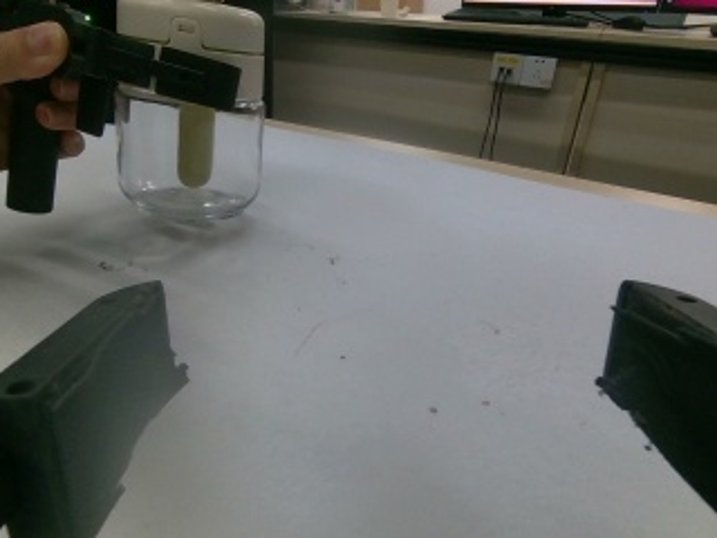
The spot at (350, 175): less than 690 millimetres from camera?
yep
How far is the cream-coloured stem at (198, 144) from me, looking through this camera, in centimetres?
27.1 centimetres
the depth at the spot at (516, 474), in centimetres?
16.7 centimetres
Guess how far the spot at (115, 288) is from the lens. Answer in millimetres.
255 millimetres
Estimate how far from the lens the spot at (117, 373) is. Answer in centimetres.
7.2 centimetres
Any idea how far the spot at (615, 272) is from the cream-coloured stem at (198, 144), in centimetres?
25.3 centimetres
